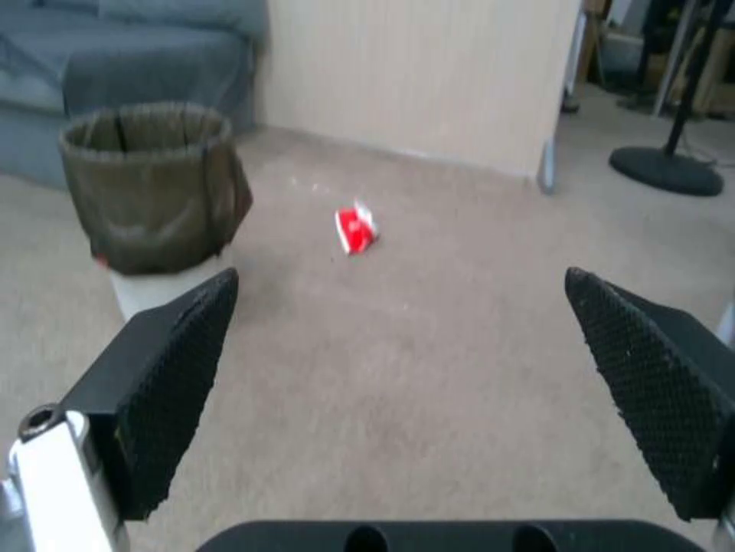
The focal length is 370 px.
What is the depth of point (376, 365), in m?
0.642
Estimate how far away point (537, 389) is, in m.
0.627
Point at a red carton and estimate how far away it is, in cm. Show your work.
Location: (355, 227)
Edge pixels: (338, 235), (373, 220)
Size in the image = √((373 - 338)² + (235 - 220)²) = 38 px
True size ≈ 9.7 cm
Depth = focal length · true size / size in the image = 370 · 9.7 / 38 = 94.4 cm
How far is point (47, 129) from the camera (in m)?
1.022
